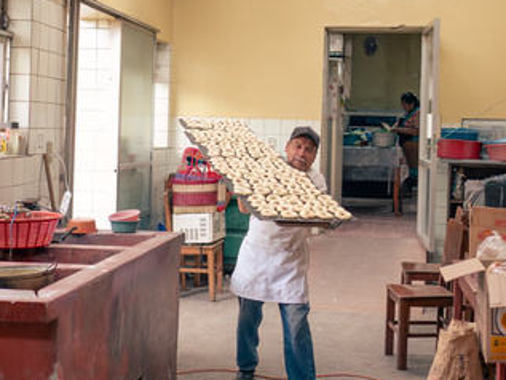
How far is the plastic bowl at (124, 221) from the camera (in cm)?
498.2
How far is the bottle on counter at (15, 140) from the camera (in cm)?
475.0
